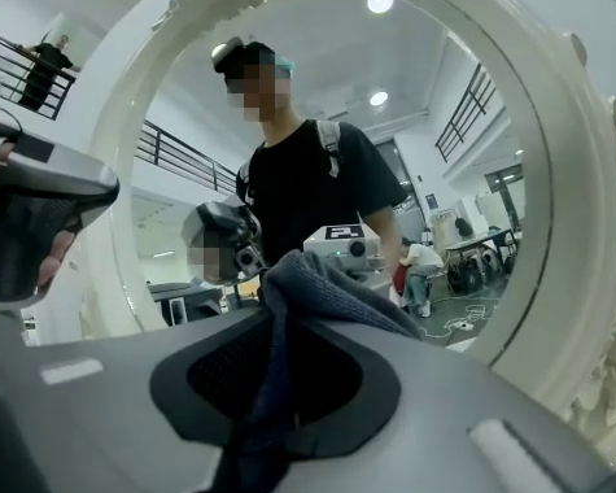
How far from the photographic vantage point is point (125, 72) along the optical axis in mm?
154

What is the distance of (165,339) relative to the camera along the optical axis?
2.48 inches

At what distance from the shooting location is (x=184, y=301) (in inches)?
28.19

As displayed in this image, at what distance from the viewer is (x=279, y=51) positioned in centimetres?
265.7

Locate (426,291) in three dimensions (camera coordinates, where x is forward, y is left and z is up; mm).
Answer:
(2823, -1777, -710)

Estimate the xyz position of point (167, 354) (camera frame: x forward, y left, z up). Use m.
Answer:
(0.055, 0.047, -0.040)

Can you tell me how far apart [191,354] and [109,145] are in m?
0.328

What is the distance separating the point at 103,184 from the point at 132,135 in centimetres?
22.4

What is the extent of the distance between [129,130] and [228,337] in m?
0.349

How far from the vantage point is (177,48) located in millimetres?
192

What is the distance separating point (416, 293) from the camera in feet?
9.145

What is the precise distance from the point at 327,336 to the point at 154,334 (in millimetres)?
72

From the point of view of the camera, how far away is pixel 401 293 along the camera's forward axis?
3011mm

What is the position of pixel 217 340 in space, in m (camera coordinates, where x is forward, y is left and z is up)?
(0.071, 0.035, -0.039)

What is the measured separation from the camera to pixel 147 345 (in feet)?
0.185

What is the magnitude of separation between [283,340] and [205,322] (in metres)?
0.045

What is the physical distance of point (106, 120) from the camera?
0.161m

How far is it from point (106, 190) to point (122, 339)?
0.107 meters
